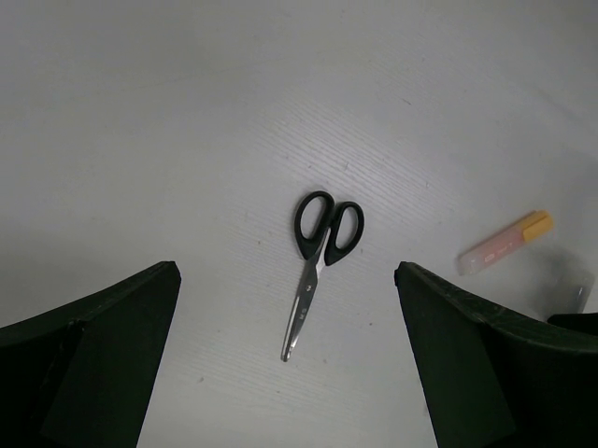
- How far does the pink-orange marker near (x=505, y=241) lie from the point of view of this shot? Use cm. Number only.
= 37.7
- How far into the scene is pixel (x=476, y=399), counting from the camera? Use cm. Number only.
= 8.6
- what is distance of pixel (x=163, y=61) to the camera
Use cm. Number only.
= 27.9
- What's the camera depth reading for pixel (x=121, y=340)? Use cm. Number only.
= 10.2
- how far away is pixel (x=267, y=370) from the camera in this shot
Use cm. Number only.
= 32.7
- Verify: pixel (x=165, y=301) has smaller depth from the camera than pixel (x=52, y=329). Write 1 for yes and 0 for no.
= 0
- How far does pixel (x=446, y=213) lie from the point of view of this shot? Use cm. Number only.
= 36.5
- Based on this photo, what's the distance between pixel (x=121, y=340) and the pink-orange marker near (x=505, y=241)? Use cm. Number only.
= 38.0
